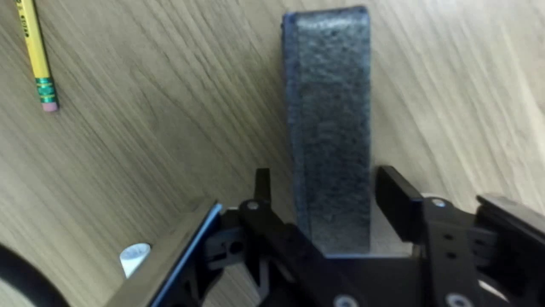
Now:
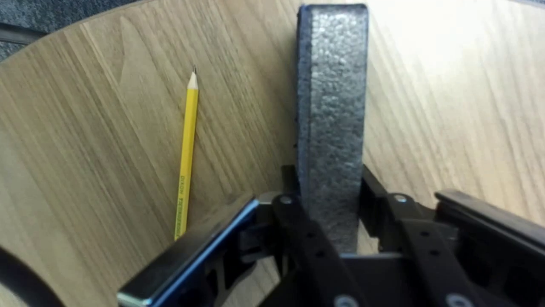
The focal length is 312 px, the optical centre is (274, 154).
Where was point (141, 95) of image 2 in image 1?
out of view
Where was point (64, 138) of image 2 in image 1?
out of view
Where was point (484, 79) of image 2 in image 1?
out of view
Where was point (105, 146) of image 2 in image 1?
out of view
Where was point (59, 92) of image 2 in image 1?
out of view
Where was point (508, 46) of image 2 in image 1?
out of view
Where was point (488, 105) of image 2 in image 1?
out of view
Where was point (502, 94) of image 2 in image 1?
out of view
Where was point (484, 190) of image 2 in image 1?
out of view
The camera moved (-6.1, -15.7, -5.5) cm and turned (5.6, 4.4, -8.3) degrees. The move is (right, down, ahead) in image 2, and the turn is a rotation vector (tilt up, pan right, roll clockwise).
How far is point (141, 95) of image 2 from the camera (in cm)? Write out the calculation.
In image 1: out of view, so can't triangulate
Estimated depth ≈ 20.8 cm
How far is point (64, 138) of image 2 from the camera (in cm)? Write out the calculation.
In image 1: out of view, so can't triangulate
Estimated depth ≈ 21.9 cm
